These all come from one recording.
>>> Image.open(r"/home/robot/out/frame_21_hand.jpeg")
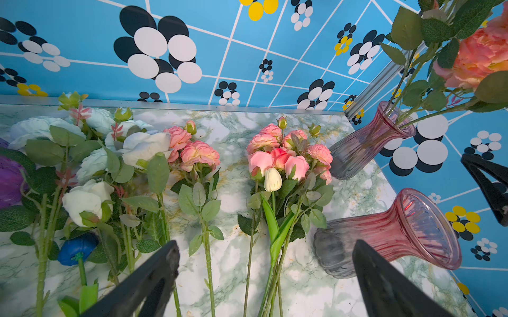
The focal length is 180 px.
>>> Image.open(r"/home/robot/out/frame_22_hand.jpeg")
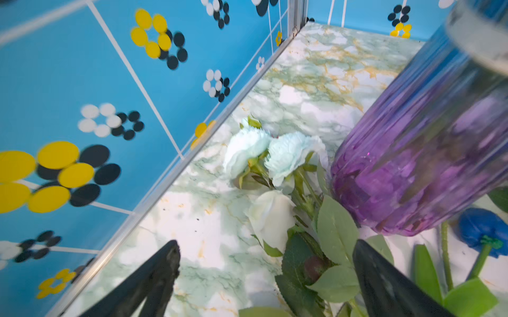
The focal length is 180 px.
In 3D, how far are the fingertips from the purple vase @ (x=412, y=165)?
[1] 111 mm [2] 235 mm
1
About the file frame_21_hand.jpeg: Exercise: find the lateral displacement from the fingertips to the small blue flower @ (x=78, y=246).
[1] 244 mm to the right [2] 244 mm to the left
2
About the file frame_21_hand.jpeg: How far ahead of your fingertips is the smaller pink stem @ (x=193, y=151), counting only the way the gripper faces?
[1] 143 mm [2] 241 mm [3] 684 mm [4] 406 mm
2
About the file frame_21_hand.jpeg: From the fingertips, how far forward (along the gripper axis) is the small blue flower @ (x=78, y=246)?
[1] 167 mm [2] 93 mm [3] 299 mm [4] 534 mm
2
